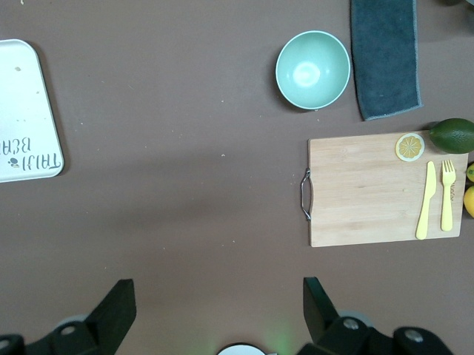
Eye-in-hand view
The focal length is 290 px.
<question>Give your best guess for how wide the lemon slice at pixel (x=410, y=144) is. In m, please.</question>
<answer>0.058 m.</answer>
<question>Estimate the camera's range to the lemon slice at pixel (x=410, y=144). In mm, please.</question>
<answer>579 mm.</answer>
